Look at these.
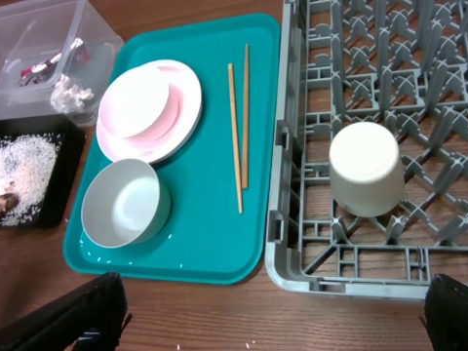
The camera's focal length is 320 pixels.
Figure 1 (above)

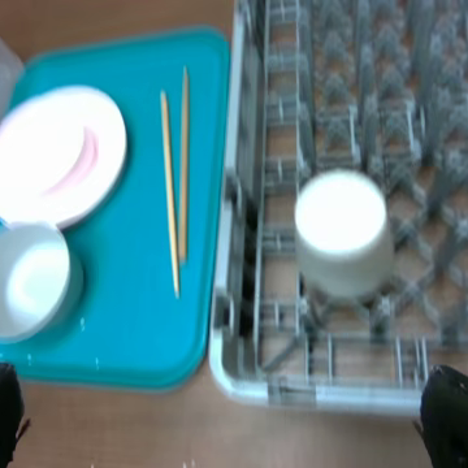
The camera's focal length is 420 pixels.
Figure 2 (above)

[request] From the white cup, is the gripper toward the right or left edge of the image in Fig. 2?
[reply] left
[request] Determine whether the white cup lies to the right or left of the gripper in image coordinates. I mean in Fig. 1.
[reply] right
